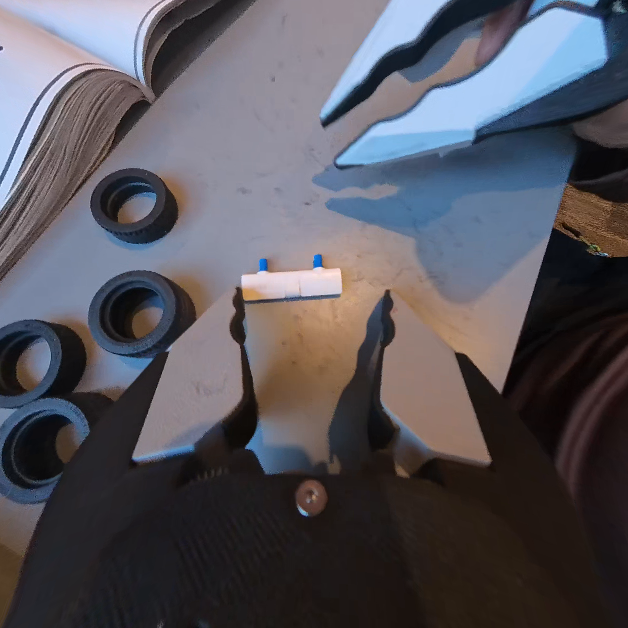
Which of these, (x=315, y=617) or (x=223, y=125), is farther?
(x=223, y=125)

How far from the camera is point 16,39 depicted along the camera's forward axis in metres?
0.144

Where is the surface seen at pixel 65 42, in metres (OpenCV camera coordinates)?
(-0.153, -0.168, 0.163)

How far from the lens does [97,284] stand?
0.152 m

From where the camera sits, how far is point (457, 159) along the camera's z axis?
0.578 ft

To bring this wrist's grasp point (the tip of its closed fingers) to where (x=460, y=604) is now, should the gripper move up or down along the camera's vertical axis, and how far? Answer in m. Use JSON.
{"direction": "down", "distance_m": 0.057}

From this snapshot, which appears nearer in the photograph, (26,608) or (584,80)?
(26,608)

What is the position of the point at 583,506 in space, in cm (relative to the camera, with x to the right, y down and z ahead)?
(15.3, 10.9, 14.9)

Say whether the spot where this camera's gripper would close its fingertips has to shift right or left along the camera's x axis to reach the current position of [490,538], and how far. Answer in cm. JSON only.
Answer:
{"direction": "right", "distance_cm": 3.0}

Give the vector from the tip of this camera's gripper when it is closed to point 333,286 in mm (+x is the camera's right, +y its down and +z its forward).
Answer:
(11, -1, -3)

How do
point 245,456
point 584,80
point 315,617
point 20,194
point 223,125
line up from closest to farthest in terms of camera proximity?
point 315,617
point 245,456
point 584,80
point 20,194
point 223,125

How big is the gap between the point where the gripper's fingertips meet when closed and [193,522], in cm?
12.0

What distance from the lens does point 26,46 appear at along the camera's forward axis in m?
0.143

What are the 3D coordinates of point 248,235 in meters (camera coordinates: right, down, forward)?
(-0.040, -0.048, 0.161)

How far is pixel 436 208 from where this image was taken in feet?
0.550

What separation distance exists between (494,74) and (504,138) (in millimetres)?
102

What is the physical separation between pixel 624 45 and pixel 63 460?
0.926 feet

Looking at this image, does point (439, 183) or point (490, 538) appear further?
point (439, 183)

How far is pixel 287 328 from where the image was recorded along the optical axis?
0.149 metres

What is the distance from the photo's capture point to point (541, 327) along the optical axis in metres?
0.249

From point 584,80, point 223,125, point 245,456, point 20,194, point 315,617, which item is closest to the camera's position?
point 315,617

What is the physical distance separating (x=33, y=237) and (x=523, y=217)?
0.980 feet

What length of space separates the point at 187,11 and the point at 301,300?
8.18 inches

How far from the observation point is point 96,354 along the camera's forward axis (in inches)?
5.62

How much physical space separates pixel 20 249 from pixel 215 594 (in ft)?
0.685

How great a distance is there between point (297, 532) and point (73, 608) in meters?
0.033

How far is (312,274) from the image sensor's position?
5.88 inches
